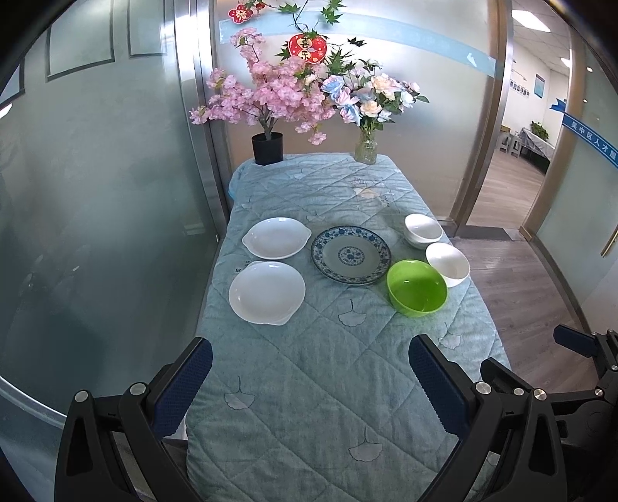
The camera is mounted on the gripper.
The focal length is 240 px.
Okay, point 206,227 versus point 393,405: which one's closer to the camera? point 393,405
Locate the blue patterned plate with one point. 351,255
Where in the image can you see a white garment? There isn't a white garment in this view.
Checking: how far is point 258,162 from point 337,413? 86.2 cm
Not the pixel distance, the real one: how far is point 284,438 from the table at 309,405? 6.4 cm
